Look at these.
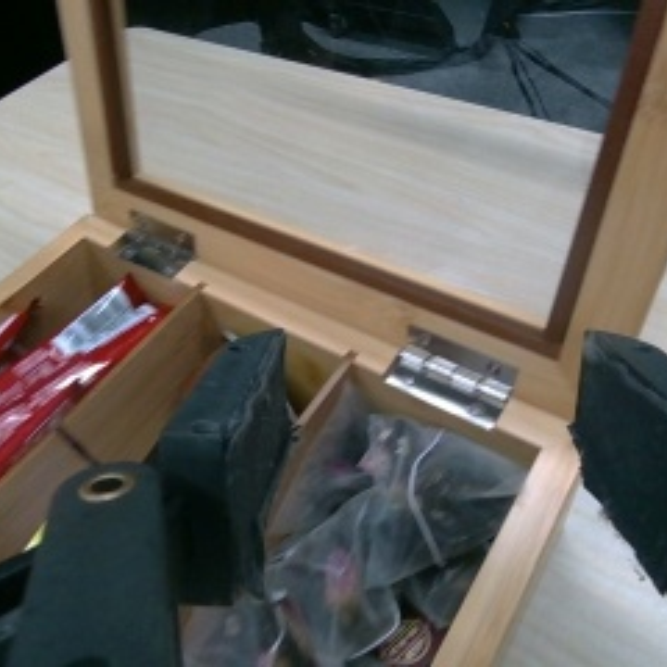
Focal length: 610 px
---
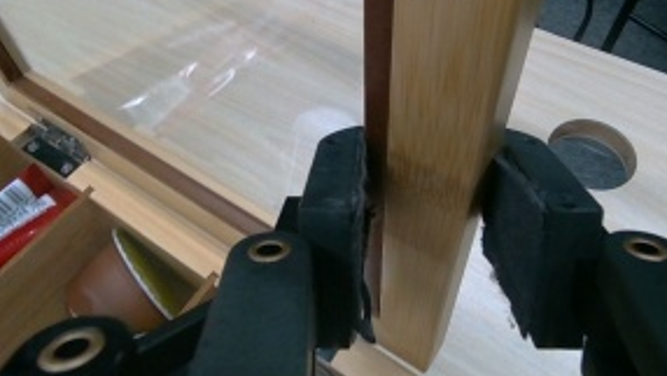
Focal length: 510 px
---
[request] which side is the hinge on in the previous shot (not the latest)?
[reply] Right
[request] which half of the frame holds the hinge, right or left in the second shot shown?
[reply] Left
